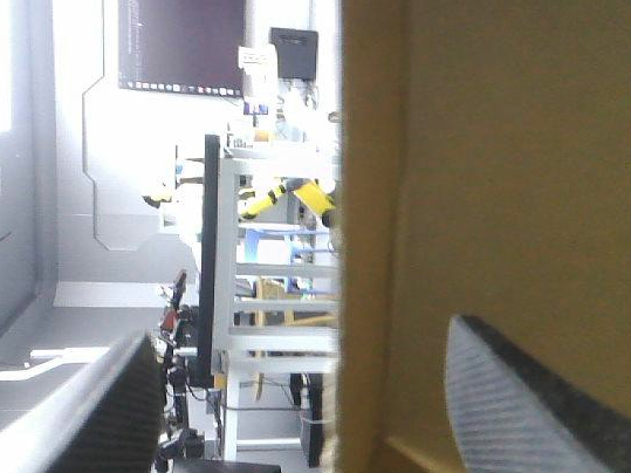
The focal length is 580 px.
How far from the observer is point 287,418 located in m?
2.876

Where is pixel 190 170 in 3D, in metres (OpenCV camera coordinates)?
(-0.608, -0.322, 2.776)

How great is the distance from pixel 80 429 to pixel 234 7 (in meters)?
6.041

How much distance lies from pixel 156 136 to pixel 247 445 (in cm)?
379.0

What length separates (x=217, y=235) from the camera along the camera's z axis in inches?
71.15

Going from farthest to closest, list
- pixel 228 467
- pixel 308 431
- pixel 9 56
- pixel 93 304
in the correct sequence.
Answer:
pixel 93 304 > pixel 9 56 > pixel 308 431 > pixel 228 467

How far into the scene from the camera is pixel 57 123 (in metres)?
5.521

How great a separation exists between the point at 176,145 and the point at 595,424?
5.782 metres

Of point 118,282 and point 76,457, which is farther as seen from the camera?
point 118,282

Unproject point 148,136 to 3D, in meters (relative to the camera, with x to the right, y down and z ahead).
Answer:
(-1.693, -1.015, 5.770)

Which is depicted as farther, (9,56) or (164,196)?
(9,56)

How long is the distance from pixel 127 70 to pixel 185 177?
3.130 meters

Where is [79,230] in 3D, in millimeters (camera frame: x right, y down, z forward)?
(-2411, -66, 5843)

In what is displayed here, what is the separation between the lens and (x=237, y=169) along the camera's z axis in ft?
5.948

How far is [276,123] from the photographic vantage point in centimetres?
358.9

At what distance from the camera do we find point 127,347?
0.106 metres

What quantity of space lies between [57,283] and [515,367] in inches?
252.87

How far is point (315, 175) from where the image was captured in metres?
1.908

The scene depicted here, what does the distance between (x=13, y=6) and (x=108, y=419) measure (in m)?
5.962

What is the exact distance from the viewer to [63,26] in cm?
531.5

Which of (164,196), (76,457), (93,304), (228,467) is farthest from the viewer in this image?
(93,304)

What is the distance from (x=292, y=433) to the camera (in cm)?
289.6

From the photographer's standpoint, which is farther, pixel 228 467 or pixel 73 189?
pixel 73 189
